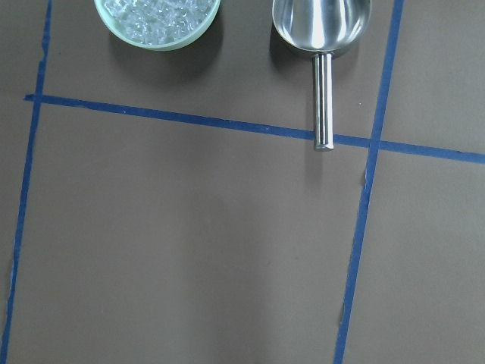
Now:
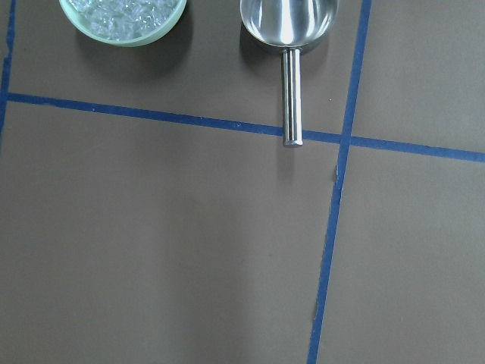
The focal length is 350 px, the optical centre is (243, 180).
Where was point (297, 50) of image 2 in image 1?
[329, 54]
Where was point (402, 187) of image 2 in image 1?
[431, 192]
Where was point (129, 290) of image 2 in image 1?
[157, 290]
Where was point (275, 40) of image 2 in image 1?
[306, 44]
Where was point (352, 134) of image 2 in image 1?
[381, 138]
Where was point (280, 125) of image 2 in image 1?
[310, 129]
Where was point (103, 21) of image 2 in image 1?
[137, 26]
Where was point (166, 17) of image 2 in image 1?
[198, 22]
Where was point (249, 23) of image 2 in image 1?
[281, 27]
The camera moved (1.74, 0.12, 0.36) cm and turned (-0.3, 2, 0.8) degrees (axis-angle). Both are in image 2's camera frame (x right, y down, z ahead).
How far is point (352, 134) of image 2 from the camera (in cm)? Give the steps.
In image 1: (381, 138)
Lens distortion: small
Corrected for the turn = (381, 138) rotated by (0.3, -2, -0.8) degrees = (367, 135)
Parallax in x = 367 - 352 = 15 px
Pixels from centre = 367 - 243 = 124 px
Depth = (focal length * move right - pixels from centre * move ahead) / parallax = (350 * 1.74 - 124 * 0.36) / 15 = (609 - 44.64) / 15 = 564.36 / 15 = 37.6 cm
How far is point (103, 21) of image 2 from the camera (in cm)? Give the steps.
In image 1: (137, 26)
Lens distortion: small
Corrected for the turn = (137, 26) rotated by (0.3, -2, -0.8) degrees = (121, 24)
Parallax in x = 121 - 103 = 18 px
Pixels from centre = 121 - 243 = -122 px
Depth = (focal length * move right - pixels from centre * move ahead) / parallax = (350 * 1.74 - (-122) * 0.36) / 18 = (609 - (-43.92)) / 18 = 652.92 / 18 = 36.3 cm
